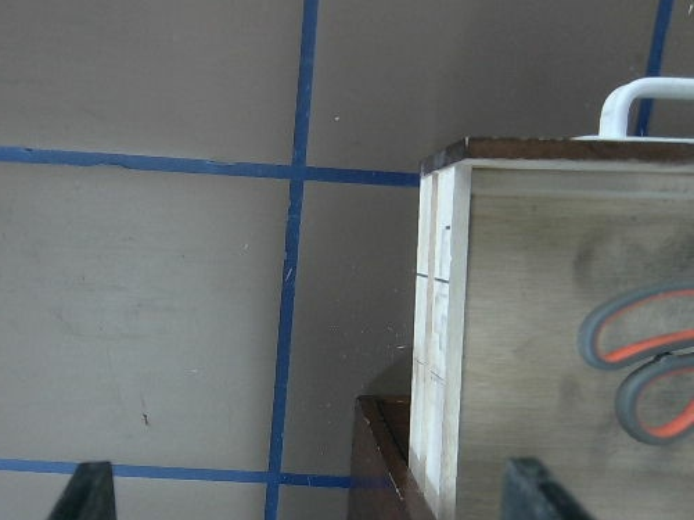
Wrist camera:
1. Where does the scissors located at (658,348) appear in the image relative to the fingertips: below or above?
In the image, the scissors located at (658,348) is above the fingertips.
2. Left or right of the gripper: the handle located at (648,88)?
Pretty sure it's right.
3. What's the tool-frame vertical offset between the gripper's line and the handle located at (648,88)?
Move 11.1 cm up.
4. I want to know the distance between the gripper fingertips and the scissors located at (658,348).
Something like 29.5 cm.
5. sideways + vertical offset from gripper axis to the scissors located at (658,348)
It's 20.8 cm right and 2.6 cm down.
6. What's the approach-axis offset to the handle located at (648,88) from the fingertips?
18.5 cm along the approach axis.
